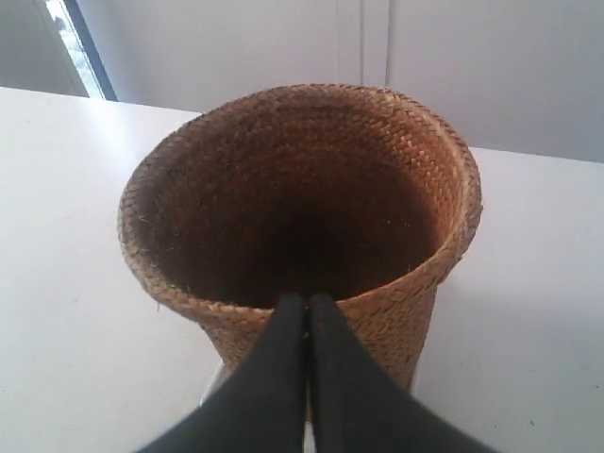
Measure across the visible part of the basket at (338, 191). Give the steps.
Actual span ≈ 23.5 cm
Edges: (120, 210), (468, 245)
Span in pixels = √((468 - 120)² + (245 - 210)²) = 350 px
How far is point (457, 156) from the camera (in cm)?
34.5
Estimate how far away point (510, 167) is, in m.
0.688
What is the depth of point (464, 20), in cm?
105.3
